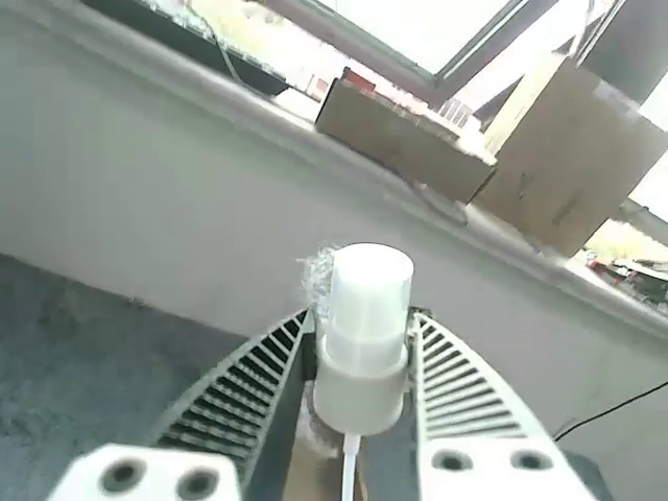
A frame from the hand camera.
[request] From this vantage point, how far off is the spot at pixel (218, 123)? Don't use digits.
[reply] Four hundred sixty-seven millimetres.
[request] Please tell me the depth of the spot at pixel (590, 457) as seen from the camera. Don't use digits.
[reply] Seven hundred sixty millimetres.
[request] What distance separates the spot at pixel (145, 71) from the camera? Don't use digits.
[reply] Four hundred twenty-seven millimetres.
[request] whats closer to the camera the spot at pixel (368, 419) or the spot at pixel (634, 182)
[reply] The spot at pixel (368, 419).
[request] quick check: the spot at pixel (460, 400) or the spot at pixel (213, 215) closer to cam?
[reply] The spot at pixel (460, 400).
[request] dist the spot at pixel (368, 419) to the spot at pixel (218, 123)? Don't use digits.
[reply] Three hundred ninety-nine millimetres.
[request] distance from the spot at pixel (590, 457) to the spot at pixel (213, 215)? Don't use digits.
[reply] Seven hundred three millimetres.
